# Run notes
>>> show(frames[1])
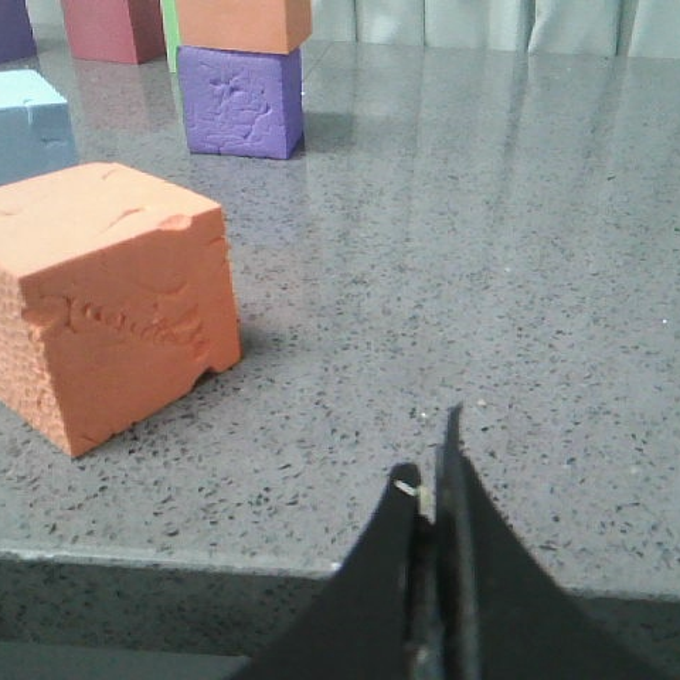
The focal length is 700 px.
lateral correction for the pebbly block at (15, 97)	left 17.6 centimetres
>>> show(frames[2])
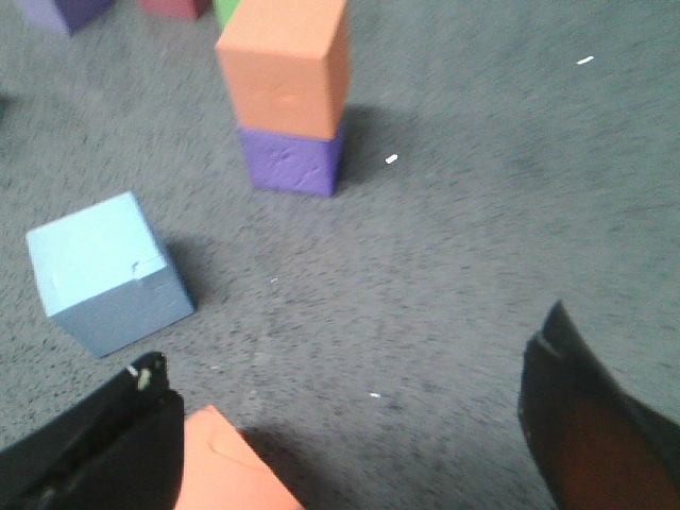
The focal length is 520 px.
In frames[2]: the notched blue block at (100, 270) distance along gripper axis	15.8 centimetres
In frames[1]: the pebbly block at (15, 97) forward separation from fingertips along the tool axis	21.4 centimetres
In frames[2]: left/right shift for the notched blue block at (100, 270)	left 13.0 centimetres
